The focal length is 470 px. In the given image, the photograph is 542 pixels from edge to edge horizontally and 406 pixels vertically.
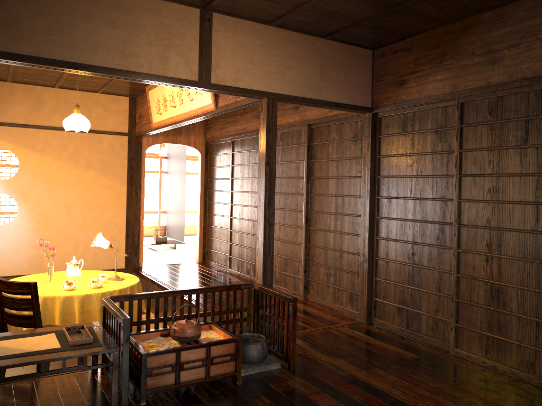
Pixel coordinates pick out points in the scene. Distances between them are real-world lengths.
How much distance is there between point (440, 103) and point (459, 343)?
6.26 feet

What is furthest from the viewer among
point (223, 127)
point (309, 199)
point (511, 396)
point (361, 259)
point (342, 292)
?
point (223, 127)

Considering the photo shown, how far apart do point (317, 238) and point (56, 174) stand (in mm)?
3847

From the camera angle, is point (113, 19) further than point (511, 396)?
Yes

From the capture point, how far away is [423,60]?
12.9 ft

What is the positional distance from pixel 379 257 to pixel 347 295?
63 cm

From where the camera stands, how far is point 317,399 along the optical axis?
9.19ft

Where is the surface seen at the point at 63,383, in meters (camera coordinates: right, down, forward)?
(-1.30, 1.22, 2.94)

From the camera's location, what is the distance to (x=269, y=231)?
12.7 ft

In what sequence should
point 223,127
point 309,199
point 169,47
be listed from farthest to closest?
point 223,127 → point 309,199 → point 169,47

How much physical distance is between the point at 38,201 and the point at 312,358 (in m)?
4.73

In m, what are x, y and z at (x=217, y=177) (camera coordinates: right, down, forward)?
(-0.85, -0.18, 7.48)

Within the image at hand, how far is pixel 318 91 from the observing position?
4.11 m

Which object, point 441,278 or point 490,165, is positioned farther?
point 441,278

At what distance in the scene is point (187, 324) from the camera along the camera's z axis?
2.97 m

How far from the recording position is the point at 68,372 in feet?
10.2

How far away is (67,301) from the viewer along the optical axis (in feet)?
13.8

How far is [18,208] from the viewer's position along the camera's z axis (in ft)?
20.8

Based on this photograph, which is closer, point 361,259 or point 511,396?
point 511,396

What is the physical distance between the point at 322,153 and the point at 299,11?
195cm

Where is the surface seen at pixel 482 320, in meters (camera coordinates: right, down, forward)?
(1.55, 0.96, 3.44)

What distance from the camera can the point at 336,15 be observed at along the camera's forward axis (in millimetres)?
3617

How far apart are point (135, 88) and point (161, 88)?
2.77 ft
